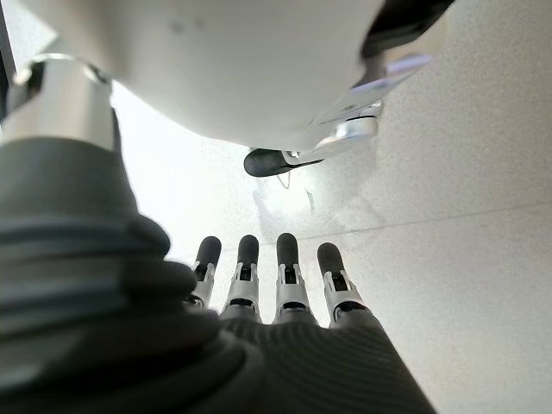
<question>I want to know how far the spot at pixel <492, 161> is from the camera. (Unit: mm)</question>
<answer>630 mm</answer>
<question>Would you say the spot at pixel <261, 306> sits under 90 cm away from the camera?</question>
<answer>yes</answer>
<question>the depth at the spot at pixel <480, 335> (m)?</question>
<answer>0.685 m</answer>
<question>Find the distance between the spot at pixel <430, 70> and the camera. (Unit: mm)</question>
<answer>608 mm</answer>
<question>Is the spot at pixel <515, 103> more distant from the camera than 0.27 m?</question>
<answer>yes</answer>
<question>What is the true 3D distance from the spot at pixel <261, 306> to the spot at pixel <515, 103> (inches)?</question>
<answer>29.3 in</answer>
